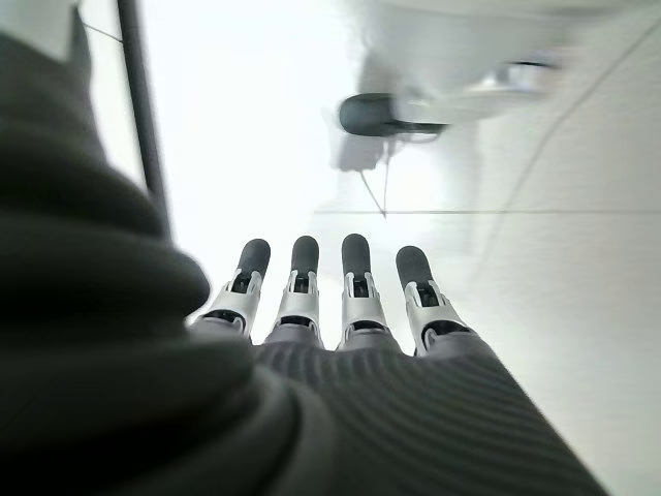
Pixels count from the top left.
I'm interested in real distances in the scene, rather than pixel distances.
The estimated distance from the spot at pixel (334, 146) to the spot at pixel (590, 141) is 39.3 cm.
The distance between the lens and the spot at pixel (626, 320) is 50.3 cm.
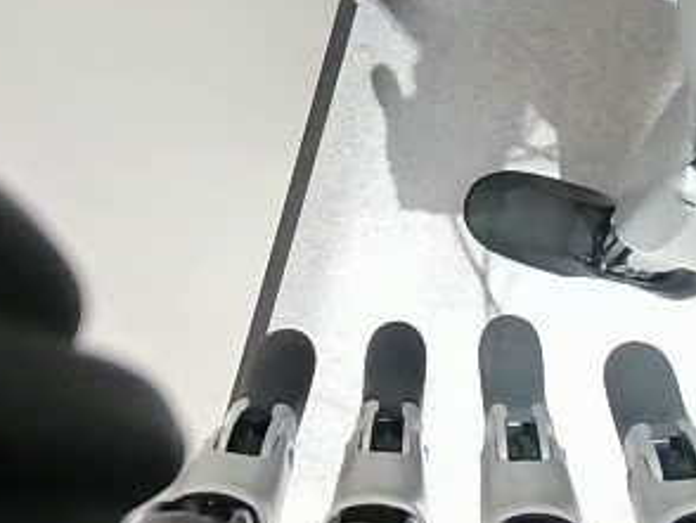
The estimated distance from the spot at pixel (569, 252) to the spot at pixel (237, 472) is 39.7 cm.
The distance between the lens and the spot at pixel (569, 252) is 45.8 cm.
